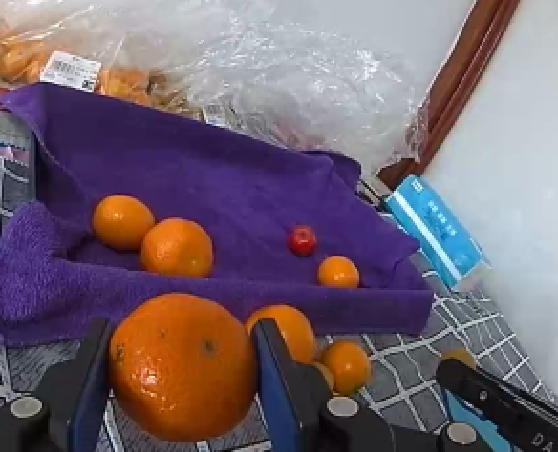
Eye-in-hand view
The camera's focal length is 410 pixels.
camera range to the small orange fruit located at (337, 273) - 306 millimetres
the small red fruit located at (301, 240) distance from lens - 331 millimetres
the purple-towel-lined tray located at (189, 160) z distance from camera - 365 millimetres
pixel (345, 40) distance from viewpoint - 398 millimetres
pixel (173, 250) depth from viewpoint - 206 millimetres
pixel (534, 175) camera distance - 626 millimetres
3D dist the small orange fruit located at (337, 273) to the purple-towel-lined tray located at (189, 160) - 167 millimetres
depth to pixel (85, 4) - 329 millimetres
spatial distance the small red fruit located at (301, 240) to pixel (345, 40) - 223 millimetres
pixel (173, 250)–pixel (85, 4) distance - 291 millimetres
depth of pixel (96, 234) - 213 millimetres
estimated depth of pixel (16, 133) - 262 millimetres
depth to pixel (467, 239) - 476 millimetres
